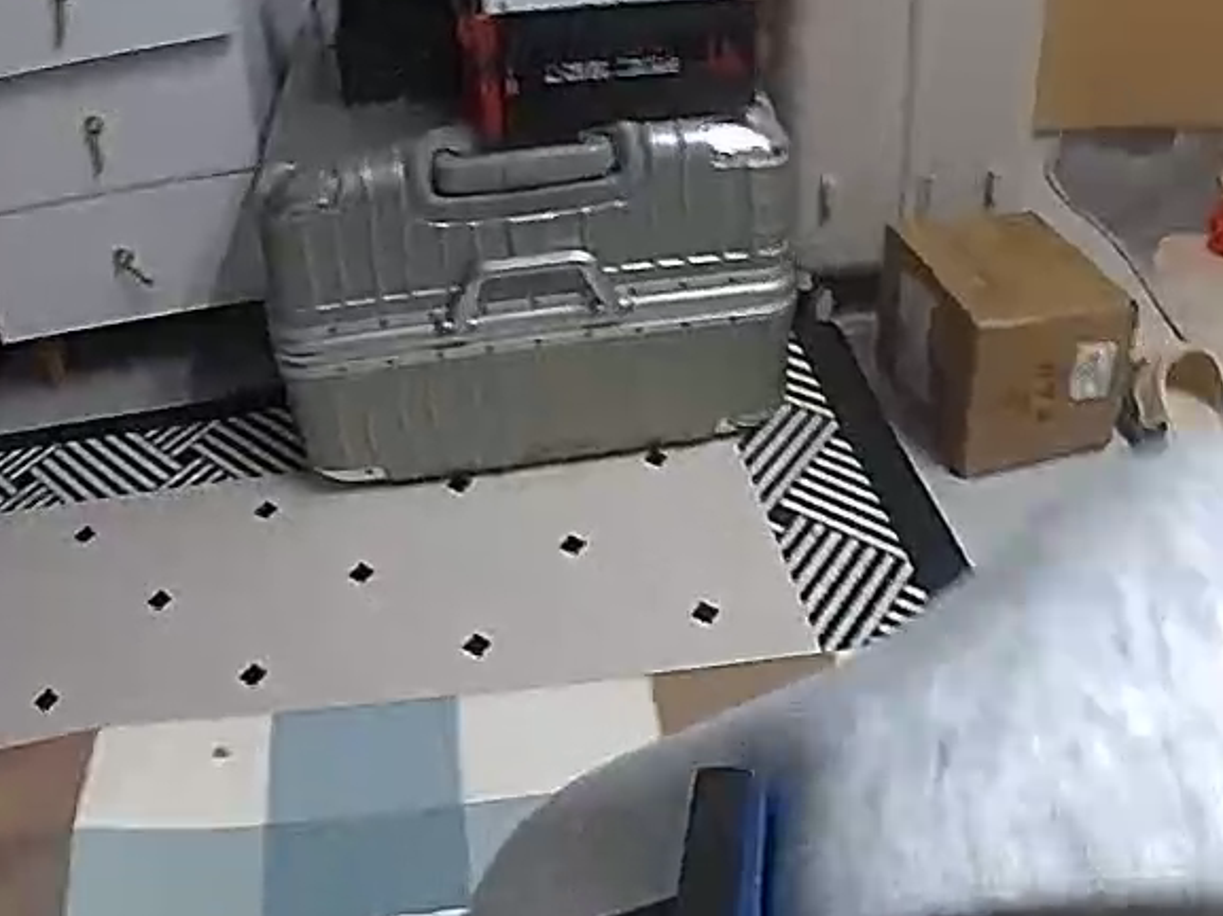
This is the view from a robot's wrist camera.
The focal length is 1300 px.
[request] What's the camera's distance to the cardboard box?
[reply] 108.9 cm
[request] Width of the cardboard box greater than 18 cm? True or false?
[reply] true
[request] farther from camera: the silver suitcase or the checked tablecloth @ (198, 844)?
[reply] the silver suitcase
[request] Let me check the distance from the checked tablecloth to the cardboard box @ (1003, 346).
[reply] 89.2 cm
